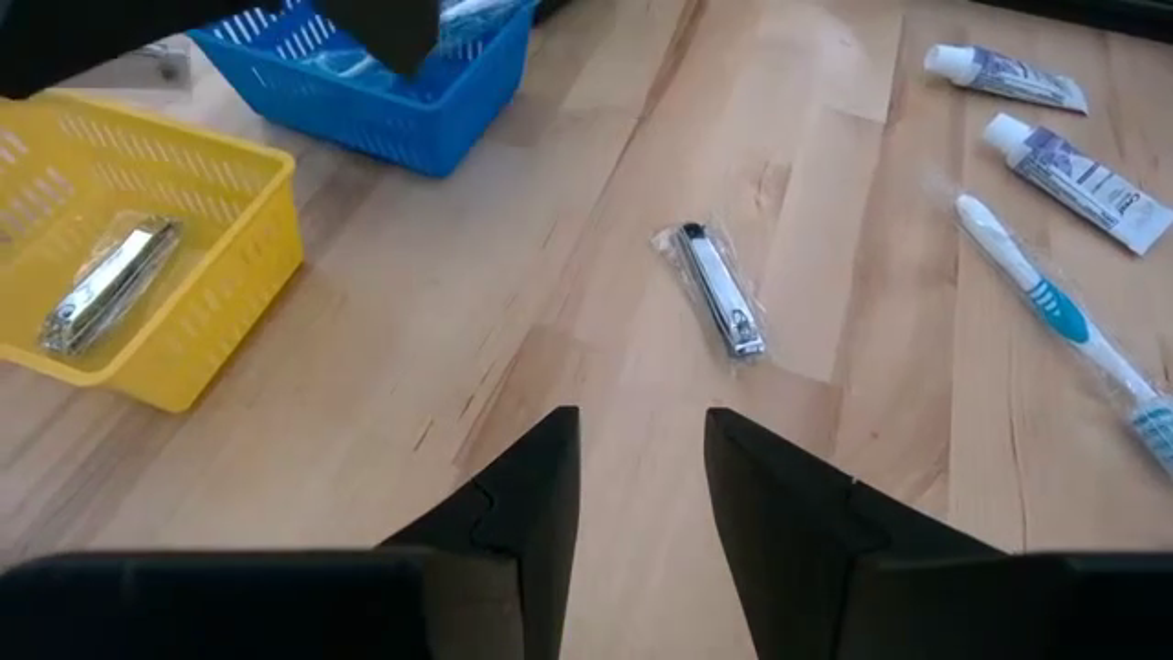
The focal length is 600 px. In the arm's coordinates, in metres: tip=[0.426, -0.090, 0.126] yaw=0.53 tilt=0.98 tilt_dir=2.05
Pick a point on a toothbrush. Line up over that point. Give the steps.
Toothbrush: at (1054, 301)
Spot straight below the gripper: (593, 596)
Error right in the picture ≈ 0.215 m
Error up in the picture ≈ 0.126 m
Picture right, in the arm's axes = (cos(yaw), sin(yaw)) = (cos(0.53), sin(0.53)) = (0.863, 0.506)
Picture up, in the arm's axes = (-sin(yaw), cos(yaw)) = (-0.506, 0.863)
Move = error right × picture right + error up × picture up = 0.215 × (0.863, 0.506) + 0.126 × (-0.506, 0.863) = (0.122, 0.218) m
Target = tip + move = (0.426, -0.090) + (0.122, 0.218) = (0.548, 0.128) m
Distance to move = √(0.122² + 0.218²) = 0.250 m
Already lined up (within 0.02 m)? 0.250 ≥ 0.02, so no
